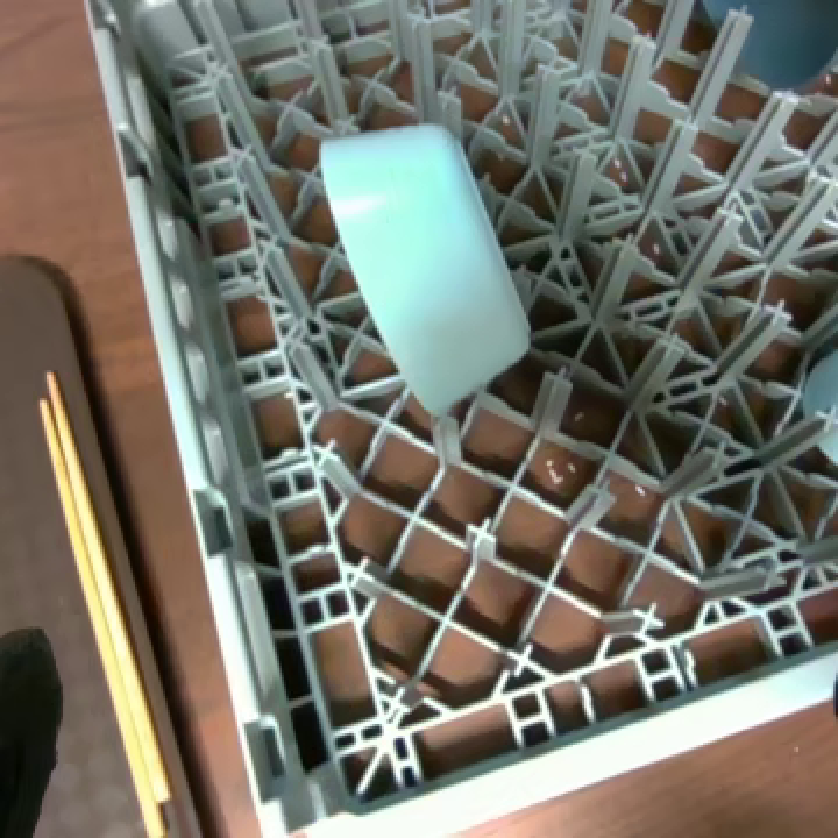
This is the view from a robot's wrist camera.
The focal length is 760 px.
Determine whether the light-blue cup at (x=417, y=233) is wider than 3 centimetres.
yes
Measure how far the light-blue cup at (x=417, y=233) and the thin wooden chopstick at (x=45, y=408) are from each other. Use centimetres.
28.6 centimetres
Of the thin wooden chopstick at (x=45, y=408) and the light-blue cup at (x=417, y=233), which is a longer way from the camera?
the thin wooden chopstick
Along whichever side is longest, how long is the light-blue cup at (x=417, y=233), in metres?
0.101 metres
